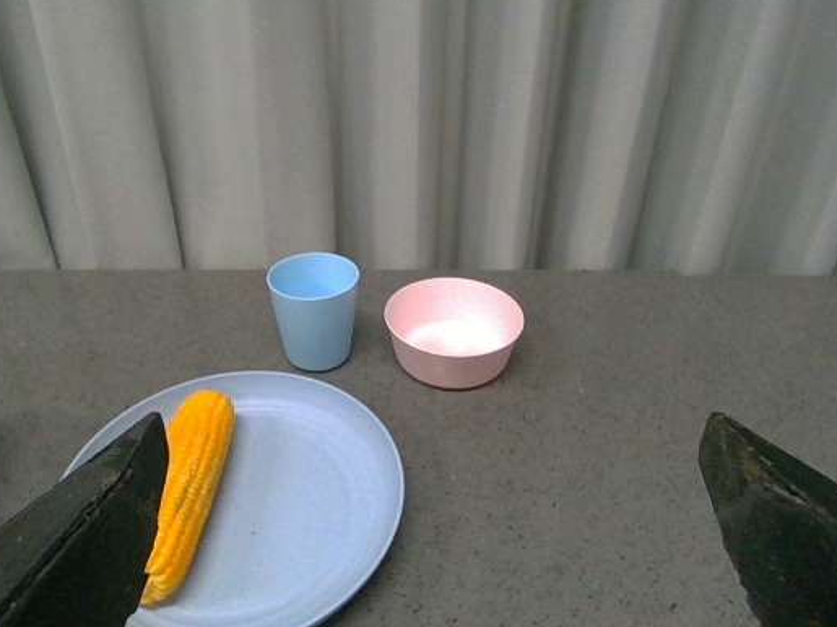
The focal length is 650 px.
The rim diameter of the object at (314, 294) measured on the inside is 72 millimetres.
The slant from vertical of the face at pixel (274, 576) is 89°.
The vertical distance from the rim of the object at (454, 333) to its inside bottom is 42 millimetres.
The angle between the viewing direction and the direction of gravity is 57°.
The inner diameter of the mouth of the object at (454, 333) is 116 millimetres.
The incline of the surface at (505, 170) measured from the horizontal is 89°.
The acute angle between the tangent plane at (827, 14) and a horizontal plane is 87°.
